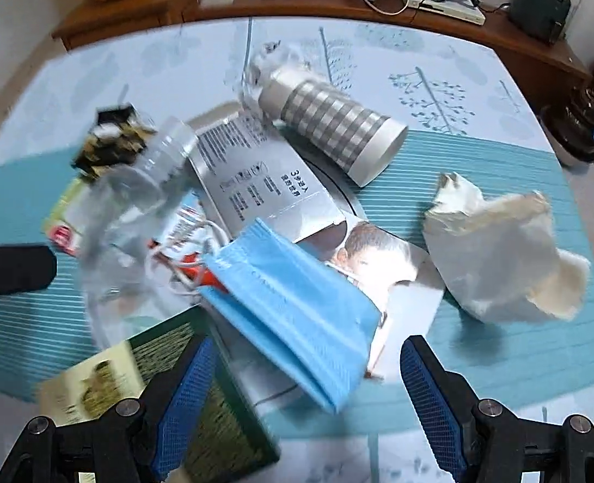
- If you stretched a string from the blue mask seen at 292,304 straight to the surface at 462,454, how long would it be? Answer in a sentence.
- My estimate is 99 mm.
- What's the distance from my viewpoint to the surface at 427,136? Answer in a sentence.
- It's about 271 mm away.
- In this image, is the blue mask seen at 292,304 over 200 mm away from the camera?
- No
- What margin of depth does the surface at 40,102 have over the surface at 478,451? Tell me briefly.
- Approximately 252 mm.
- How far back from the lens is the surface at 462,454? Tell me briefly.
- Roughly 60 mm from the viewpoint.
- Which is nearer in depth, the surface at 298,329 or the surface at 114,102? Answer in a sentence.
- The surface at 298,329 is the nearer one.
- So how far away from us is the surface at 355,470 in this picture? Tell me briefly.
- Around 158 mm.
